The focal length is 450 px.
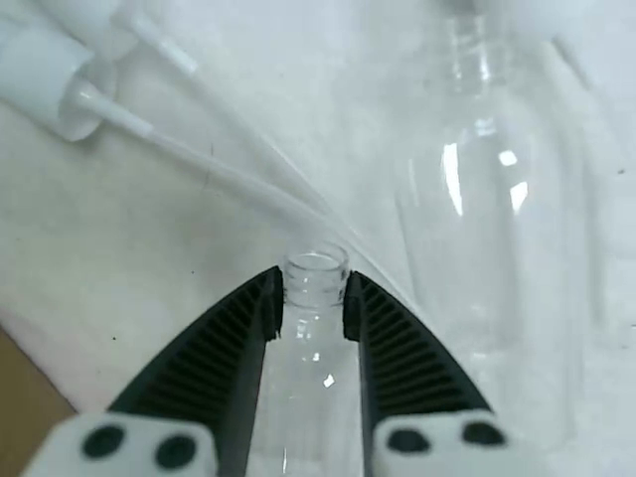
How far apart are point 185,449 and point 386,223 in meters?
0.088

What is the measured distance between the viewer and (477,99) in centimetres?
12.4

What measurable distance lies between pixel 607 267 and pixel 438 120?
2.84 inches

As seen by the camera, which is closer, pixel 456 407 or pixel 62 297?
pixel 456 407

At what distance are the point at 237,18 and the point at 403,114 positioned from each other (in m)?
0.052

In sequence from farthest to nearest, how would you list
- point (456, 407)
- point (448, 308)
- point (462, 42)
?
point (448, 308) > point (462, 42) > point (456, 407)

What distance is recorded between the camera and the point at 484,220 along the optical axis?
13.7cm

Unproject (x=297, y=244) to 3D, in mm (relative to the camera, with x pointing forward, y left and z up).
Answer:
(145, 5, -4)

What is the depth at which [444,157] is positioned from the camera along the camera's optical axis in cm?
13.1

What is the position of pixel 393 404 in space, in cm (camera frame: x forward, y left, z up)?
(8.7, -1.6, -3.3)

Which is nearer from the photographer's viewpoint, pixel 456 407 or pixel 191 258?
pixel 456 407

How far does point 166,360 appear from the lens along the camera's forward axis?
0.319ft

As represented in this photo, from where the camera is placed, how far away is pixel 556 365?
158 mm

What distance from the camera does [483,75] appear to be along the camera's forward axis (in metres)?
0.121

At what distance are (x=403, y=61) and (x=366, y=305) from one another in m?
0.066

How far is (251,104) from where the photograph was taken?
0.129m

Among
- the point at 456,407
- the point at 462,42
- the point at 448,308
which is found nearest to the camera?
the point at 456,407

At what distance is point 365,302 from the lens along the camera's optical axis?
0.120m

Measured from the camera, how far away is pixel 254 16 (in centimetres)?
11.9

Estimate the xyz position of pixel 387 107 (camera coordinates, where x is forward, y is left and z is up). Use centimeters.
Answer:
(12.6, -2.1, 3.5)

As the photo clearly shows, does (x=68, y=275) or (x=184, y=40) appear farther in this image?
(x=68, y=275)

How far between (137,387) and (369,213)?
8.1 cm

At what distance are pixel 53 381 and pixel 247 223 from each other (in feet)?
0.354
